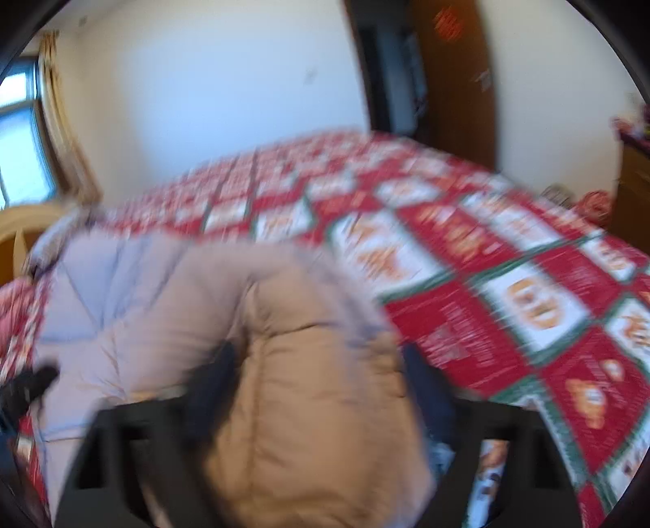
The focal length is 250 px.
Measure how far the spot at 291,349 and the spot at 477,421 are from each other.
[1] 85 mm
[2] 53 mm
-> 1
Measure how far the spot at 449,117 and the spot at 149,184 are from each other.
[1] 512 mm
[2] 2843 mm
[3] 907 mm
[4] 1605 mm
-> 2
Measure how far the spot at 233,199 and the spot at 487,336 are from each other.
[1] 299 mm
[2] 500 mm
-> 2
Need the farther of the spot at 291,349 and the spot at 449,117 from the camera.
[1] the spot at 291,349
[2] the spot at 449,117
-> 2
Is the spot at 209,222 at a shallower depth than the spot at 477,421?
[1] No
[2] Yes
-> 1
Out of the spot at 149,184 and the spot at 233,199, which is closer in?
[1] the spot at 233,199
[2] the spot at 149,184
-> 1
